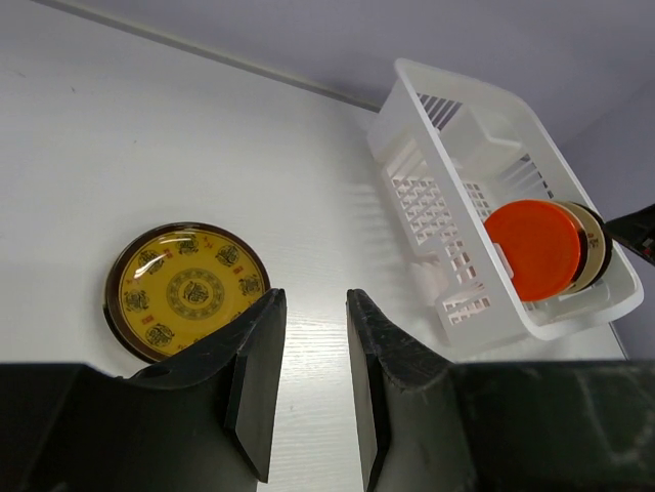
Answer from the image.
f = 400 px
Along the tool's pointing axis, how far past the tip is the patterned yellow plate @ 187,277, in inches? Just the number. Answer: 5.8
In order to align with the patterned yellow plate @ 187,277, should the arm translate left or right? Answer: left
